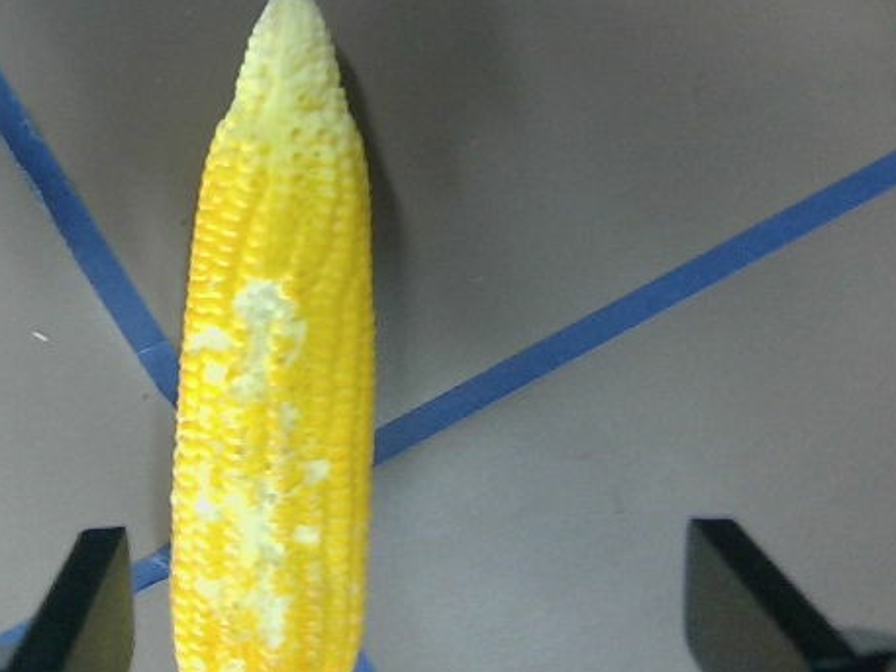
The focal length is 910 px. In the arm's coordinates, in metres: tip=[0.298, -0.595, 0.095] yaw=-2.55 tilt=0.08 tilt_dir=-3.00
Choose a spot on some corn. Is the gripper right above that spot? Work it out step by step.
Corn: pixel (277, 390)
Spot straight below the gripper: (365, 415)
Offset right in the picture ≈ -0.021 m
Offset up in the picture ≈ 0.008 m
Picture right, in the arm's axes = (cos(yaw), sin(yaw)) = (cos(-2.55), sin(-2.55)) = (-0.830, -0.558)
Picture up, in the arm's axes = (-sin(yaw), cos(yaw)) = (0.558, -0.830)
Move = offset right × picture right + offset up × picture up = -0.021 × (-0.830, -0.558) + 0.008 × (0.558, -0.830) = (0.022, 0.005) m
Goal = tip + move = (0.298, -0.595) + (0.022, 0.005) = (0.320, -0.590) m
Length of the move = √(0.022² + 0.005²) = 0.023 m
Lined up (within 0.02 m)? 0.023 ≥ 0.02, so no
